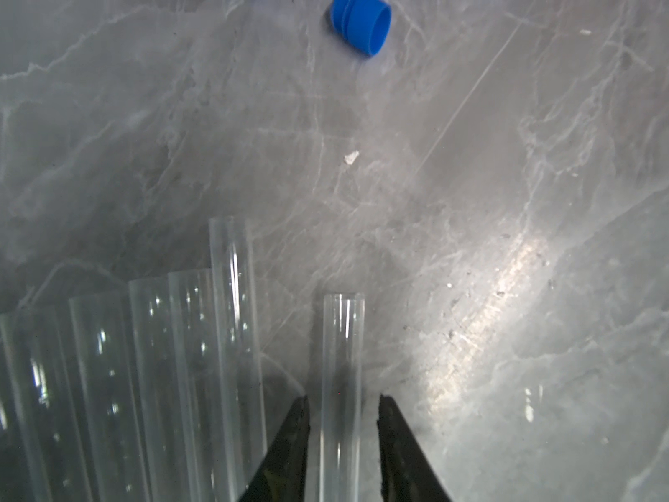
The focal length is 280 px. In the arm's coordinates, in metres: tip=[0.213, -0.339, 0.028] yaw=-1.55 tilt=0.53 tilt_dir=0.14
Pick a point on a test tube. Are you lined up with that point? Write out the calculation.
Test tube: pixel (341, 348)
Going straight down, the gripper lands at: (355, 389)
Gap right in the image ≈ -0.006 m
Gap up in the image ≈ 0.015 m
Image right, in the arm's axes = (cos(yaw), sin(yaw)) = (cos(-1.55), sin(-1.55)) = (0.021, -1.000)
Image up, in the arm's axes = (-sin(yaw), cos(yaw)) = (1.000, 0.021)
Move = gap right × image right + gap up × image up = -0.006 × (0.021, -1.000) + 0.015 × (1.000, 0.021) = (0.015, 0.006) m
Target = tip + move = (0.213, -0.339) + (0.015, 0.006) = (0.228, -0.333) m
Distance to move = √(0.015² + 0.006²) = 0.016 m
Lined up (within 0.02 m)? 0.016 < 0.02, so yes
